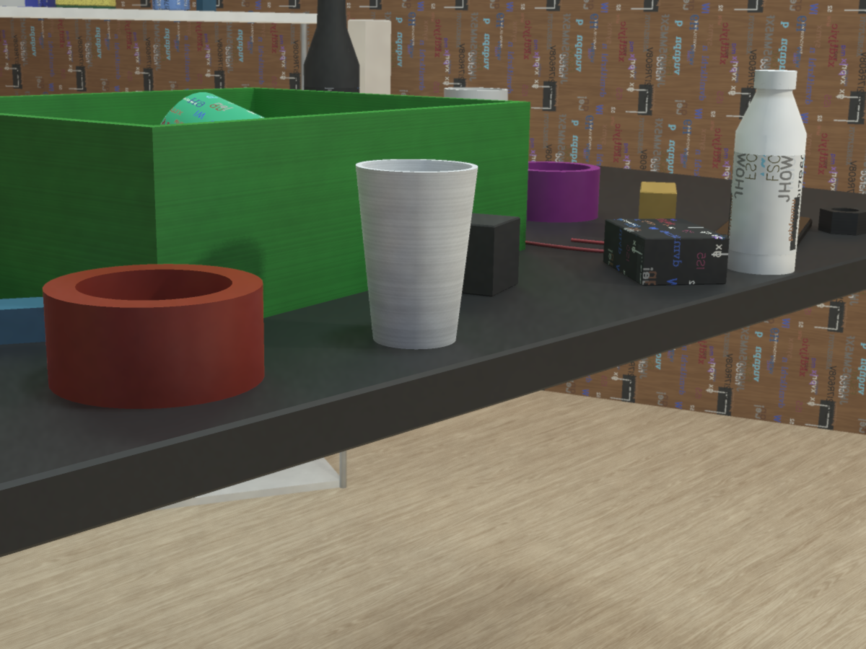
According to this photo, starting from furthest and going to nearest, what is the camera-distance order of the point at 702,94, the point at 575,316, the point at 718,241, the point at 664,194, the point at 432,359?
the point at 702,94
the point at 664,194
the point at 718,241
the point at 575,316
the point at 432,359

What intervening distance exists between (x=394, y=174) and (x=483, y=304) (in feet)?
0.55

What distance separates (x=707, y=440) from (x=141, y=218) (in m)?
2.52

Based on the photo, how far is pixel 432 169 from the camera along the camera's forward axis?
0.69 m

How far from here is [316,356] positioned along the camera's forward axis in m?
0.65

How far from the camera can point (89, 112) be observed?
0.96 meters

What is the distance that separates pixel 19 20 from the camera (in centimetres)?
388.2

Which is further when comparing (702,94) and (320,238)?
(702,94)

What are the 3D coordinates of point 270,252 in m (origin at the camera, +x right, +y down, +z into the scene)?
(-0.099, -0.044, 0.729)

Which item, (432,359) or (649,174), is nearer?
(432,359)

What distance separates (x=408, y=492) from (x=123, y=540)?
62.4 cm

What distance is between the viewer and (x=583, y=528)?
2454mm

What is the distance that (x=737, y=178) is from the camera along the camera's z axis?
896 millimetres

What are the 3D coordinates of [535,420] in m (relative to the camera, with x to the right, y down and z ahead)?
(0.268, 0.253, 3.142)

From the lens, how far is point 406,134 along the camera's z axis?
0.83m

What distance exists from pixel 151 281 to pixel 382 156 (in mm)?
231

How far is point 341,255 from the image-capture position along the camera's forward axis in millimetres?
787
